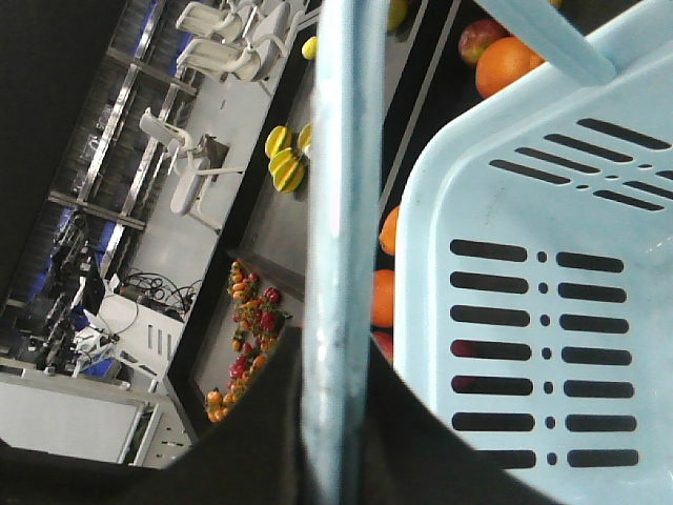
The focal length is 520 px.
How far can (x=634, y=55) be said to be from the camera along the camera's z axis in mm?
165

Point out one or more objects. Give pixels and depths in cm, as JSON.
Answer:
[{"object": "basket handle", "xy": [342, 189], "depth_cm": 7.8}]

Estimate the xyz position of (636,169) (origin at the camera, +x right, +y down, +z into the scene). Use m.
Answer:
(0.136, -0.026, 0.229)

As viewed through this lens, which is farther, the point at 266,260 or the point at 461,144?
the point at 266,260

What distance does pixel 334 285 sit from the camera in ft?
0.26

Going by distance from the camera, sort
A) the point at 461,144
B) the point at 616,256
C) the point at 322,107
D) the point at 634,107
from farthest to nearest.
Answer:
the point at 616,256, the point at 461,144, the point at 634,107, the point at 322,107

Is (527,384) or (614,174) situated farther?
(527,384)

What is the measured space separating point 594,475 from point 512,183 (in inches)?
5.84

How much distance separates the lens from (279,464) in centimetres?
7.4

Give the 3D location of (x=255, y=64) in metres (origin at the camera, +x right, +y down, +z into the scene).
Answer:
(-0.387, -0.924, 2.926)

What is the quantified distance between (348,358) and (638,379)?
0.839 feet

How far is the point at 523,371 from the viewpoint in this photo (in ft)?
0.84

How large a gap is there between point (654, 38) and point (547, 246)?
0.13 metres

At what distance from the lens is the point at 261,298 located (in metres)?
1.28

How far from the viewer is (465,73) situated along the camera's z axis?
89.6 centimetres

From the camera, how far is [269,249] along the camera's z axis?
1.37m

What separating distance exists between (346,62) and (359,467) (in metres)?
0.06

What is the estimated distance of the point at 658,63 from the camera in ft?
0.54
